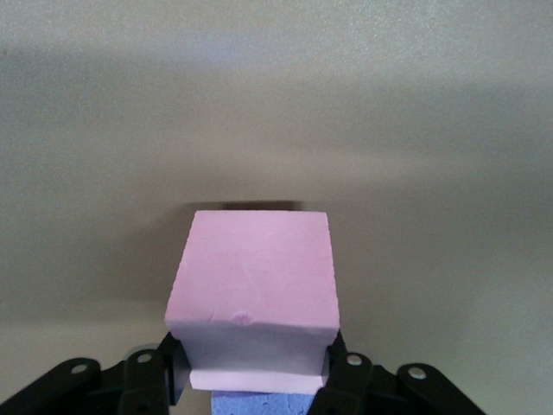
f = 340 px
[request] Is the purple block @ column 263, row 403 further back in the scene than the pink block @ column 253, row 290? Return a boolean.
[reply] true
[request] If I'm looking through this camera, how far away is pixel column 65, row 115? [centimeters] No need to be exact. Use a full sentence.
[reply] The camera sees pixel column 65, row 115 at a depth of 15 cm.
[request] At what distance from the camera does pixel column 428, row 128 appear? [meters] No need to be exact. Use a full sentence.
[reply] From the viewpoint of this photo, pixel column 428, row 128 is 0.17 m away.
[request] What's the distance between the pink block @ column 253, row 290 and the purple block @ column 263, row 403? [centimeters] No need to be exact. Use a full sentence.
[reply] Taking depth into account, the pink block @ column 253, row 290 and the purple block @ column 263, row 403 are 7 cm apart.
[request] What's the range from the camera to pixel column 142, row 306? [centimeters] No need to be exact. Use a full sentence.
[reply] From the viewpoint of this photo, pixel column 142, row 306 is 20 cm away.
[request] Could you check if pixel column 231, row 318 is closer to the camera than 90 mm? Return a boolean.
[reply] false
